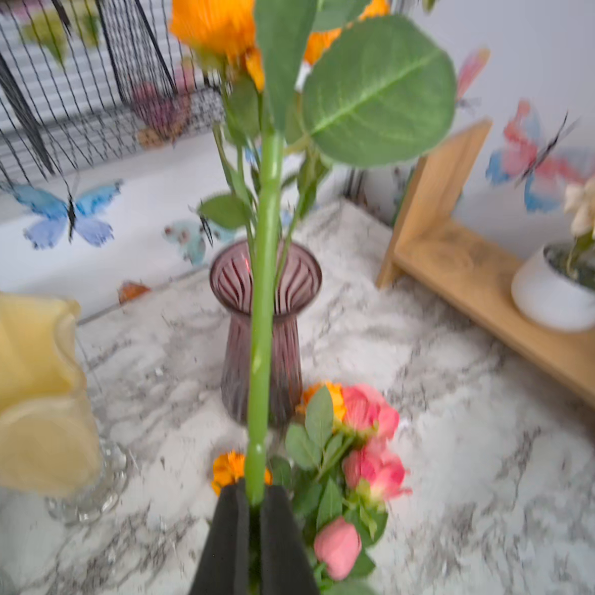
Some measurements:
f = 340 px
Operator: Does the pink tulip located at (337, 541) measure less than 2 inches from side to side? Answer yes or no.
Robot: Yes
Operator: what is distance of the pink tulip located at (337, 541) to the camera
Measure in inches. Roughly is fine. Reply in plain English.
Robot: Approximately 12 inches.
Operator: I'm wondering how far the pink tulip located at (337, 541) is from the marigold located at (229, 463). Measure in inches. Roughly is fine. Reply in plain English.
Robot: Looks like 5 inches.
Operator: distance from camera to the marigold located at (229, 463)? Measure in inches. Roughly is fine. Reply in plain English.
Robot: 14 inches or so.
